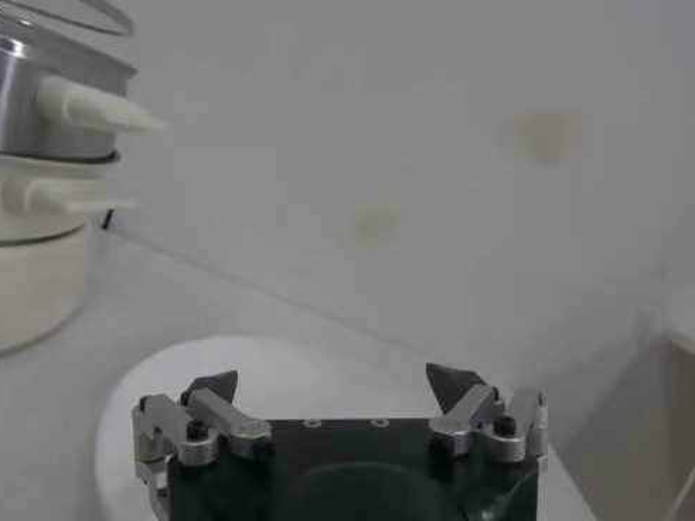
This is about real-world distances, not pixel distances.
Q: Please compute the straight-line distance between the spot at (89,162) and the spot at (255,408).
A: 8.8 inches
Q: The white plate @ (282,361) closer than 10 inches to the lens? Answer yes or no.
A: no
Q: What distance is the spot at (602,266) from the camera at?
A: 24.1 inches
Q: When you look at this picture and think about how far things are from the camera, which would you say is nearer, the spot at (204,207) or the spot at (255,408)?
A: the spot at (255,408)
